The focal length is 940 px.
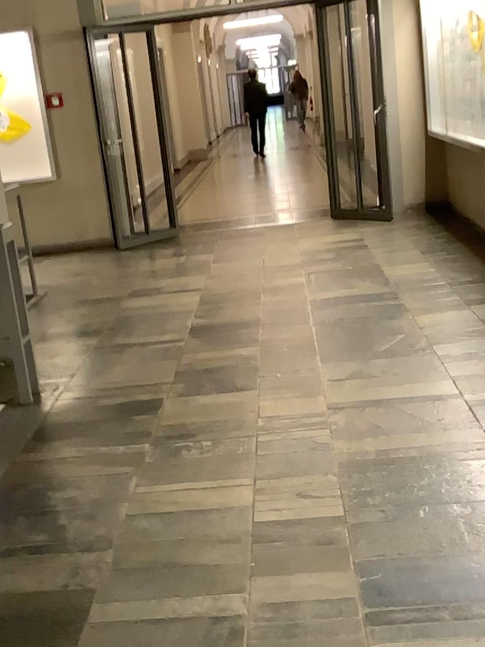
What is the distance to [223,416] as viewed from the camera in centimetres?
418

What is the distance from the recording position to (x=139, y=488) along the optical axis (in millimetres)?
3522

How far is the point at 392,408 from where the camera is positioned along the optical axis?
4.03 m

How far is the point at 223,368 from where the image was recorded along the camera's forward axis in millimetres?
4850

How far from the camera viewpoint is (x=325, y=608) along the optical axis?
2564 millimetres

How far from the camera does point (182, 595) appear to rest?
107 inches

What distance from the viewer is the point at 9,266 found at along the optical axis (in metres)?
4.65

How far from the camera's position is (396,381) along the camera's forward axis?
172 inches

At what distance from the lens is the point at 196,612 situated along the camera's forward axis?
2.61 m
